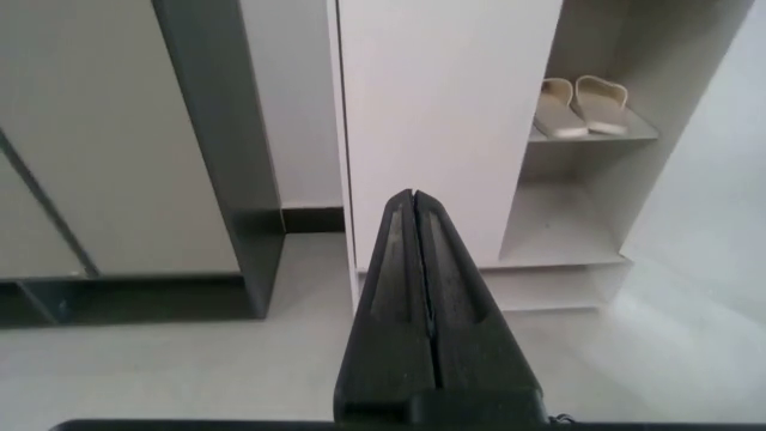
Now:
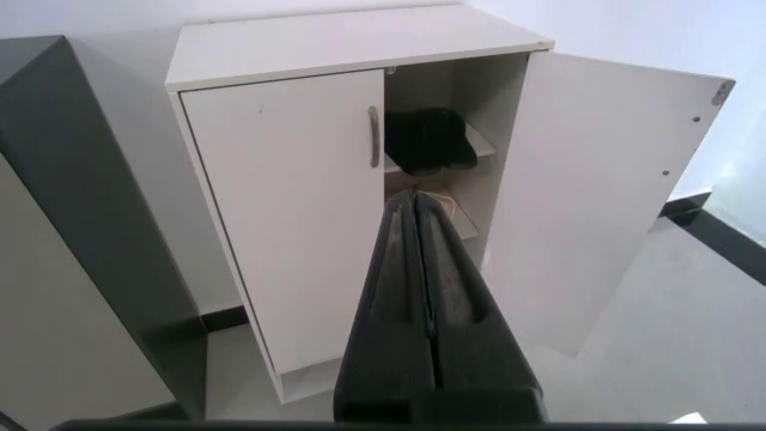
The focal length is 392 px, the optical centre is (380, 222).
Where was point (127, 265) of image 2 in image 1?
[215, 80]
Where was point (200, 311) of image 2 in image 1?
[282, 205]
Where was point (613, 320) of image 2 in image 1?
out of view
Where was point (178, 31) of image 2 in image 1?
out of view
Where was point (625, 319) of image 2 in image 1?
out of view
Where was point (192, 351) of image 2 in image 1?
[267, 236]
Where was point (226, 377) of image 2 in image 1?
[298, 279]
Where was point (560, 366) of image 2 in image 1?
[737, 361]
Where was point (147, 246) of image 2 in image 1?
[241, 86]
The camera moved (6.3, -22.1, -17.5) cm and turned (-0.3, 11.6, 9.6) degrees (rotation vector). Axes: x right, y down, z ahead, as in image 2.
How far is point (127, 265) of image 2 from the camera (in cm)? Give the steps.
Match in image 1: (215, 80)
Lens distortion: small
With the camera's turn undone = (215, 80) rotated by (0.3, -11.6, -9.6) degrees = (85, 100)
Disparity in y = 100 - 265 = -165 px
Pixels from centre = 100 - 222 = -122 px
Depth = (focal length * move down - pixels from centre * move ahead) / disparity = (392 * (-22.1) - (-122) * (-17.5)) / (-165) = (-8663.2 - 2135) / (-165) = -10798.2 / (-165) = 65.4 cm
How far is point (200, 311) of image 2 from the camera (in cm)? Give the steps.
Match in image 1: (282, 205)
Lens distortion: small
With the camera's turn undone = (282, 205) rotated by (0.3, -11.6, -9.6) degrees = (190, 226)
Disparity in y = 226 - 311 = -85 px
Pixels from centre = 226 - 222 = 4 px
Depth = (focal length * move down - pixels from centre * move ahead) / disparity = (392 * (-22.1) - 4 * (-17.5)) / (-85) = (-8663.2 - (-70)) / (-85) = -8593.2 / (-85) = 101.1 cm
